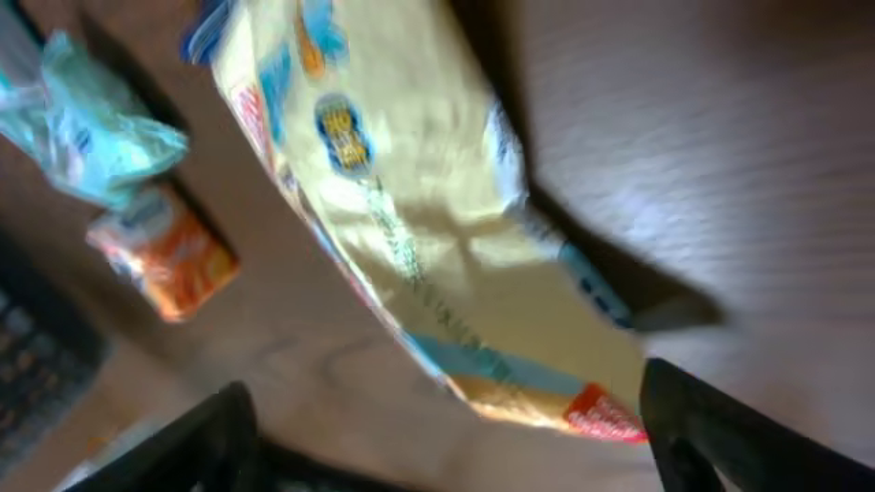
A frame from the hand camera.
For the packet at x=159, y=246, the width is 68 mm.
